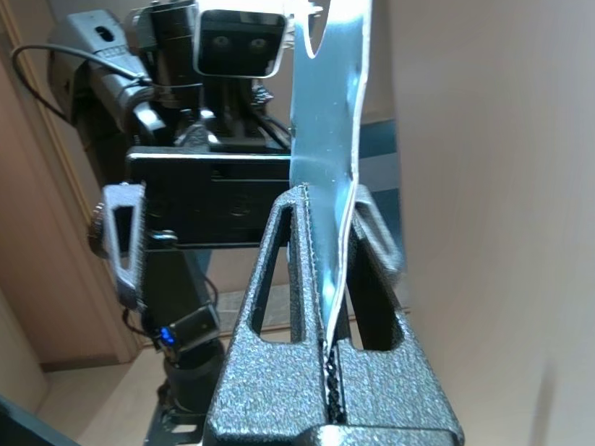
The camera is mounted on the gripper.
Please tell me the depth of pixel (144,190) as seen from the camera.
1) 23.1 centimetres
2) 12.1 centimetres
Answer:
1)
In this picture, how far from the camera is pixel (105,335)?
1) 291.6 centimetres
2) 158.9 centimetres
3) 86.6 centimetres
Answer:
2)
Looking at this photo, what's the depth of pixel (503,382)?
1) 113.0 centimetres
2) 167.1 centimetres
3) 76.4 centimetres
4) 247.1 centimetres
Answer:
3)
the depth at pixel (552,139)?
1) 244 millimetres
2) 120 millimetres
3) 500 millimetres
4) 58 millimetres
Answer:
3)
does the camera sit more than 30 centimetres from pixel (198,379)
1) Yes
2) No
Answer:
1)
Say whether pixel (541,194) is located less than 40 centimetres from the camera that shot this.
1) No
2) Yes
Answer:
1)
